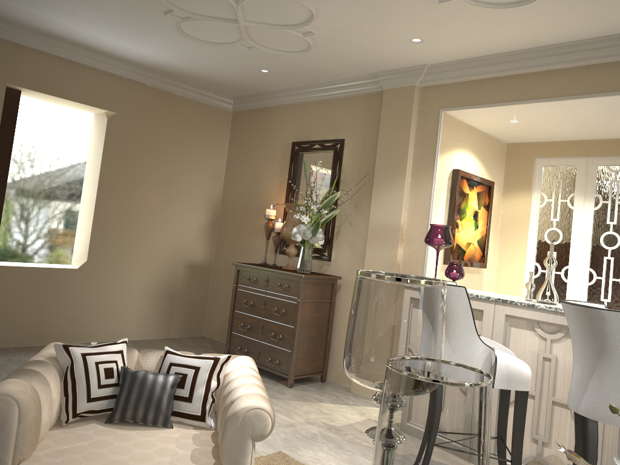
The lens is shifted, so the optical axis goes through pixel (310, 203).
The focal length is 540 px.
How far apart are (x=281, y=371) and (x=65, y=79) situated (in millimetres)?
2827

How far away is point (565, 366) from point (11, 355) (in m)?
3.60

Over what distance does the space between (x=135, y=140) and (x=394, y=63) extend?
2.34 metres

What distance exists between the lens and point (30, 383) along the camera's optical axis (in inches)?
64.1

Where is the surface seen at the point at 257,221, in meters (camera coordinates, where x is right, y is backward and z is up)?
(-0.49, -4.97, -0.16)

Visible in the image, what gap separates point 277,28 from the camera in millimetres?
3366

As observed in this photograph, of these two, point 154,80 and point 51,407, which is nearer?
point 51,407

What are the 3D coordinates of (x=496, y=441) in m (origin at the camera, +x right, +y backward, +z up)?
(0.97, -2.79, -1.24)

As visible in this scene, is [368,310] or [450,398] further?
[368,310]

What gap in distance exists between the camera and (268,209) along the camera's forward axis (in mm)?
4883

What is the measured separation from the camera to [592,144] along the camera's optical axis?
407cm

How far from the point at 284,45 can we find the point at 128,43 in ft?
4.09

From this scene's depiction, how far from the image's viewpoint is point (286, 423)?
308cm

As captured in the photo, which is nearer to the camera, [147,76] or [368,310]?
[368,310]

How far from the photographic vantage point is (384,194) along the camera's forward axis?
3.94 meters

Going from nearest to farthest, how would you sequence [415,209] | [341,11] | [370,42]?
[341,11]
[370,42]
[415,209]

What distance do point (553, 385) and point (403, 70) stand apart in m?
2.35

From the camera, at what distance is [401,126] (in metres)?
3.92

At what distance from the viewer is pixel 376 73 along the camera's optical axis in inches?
162

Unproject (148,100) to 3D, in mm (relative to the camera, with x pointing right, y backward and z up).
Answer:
(-1441, -4770, 916)

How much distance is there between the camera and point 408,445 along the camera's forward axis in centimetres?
106

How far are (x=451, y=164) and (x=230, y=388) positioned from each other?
8.43 ft

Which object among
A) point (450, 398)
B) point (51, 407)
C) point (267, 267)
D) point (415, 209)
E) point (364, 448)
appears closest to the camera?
point (450, 398)
